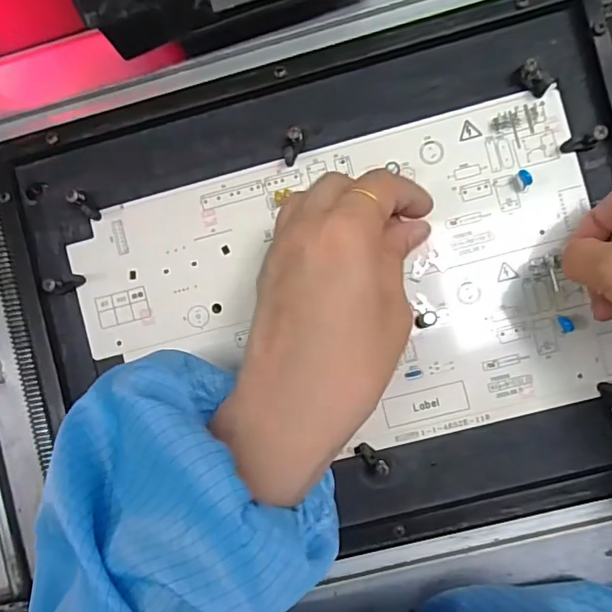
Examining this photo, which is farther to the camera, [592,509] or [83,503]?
[592,509]

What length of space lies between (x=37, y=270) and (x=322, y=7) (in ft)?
0.722

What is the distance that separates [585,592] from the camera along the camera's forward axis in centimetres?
25.4

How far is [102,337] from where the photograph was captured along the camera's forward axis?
12.05 inches

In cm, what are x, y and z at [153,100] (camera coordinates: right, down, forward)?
(-8.9, -11.8, 31.3)

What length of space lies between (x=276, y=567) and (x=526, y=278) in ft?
0.695

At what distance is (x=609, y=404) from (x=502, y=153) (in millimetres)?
150

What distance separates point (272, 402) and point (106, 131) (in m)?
0.195

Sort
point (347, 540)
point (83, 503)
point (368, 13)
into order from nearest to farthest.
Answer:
point (83, 503)
point (347, 540)
point (368, 13)

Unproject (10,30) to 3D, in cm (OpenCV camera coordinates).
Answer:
(-17.7, -16.4, 32.6)

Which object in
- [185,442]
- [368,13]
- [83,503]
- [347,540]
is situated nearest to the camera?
[185,442]

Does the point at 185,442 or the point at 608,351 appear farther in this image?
the point at 608,351

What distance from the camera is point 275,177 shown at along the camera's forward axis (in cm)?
31.1

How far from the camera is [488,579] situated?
0.275 m

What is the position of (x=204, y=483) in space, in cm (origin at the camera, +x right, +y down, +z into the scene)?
(-3.5, 6.2, 17.7)

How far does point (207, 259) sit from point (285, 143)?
0.079 m

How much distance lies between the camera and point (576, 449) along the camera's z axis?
28.8cm

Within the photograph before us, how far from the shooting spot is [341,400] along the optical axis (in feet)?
0.657

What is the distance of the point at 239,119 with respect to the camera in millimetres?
311

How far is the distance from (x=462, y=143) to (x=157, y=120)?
0.567 feet

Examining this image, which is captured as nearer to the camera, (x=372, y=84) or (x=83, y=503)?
(x=83, y=503)

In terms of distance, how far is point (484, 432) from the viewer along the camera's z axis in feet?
0.967

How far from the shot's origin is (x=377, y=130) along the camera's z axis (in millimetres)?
312
